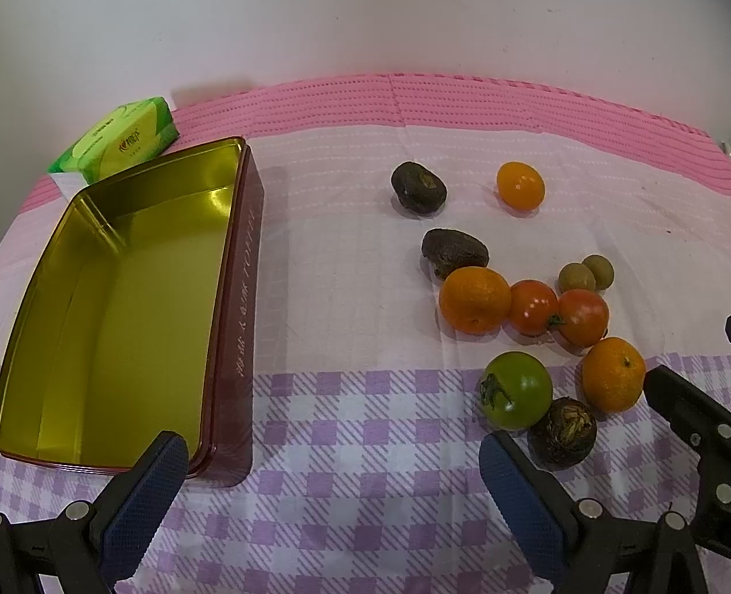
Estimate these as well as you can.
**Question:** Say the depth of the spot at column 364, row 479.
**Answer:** 15.2 centimetres.

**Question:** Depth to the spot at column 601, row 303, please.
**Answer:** 17.1 centimetres.

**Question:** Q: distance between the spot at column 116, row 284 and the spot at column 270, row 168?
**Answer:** 16.3 centimetres.

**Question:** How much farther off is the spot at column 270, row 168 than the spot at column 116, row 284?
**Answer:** 6.2 centimetres.

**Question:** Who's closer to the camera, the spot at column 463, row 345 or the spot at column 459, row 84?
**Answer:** The spot at column 463, row 345.

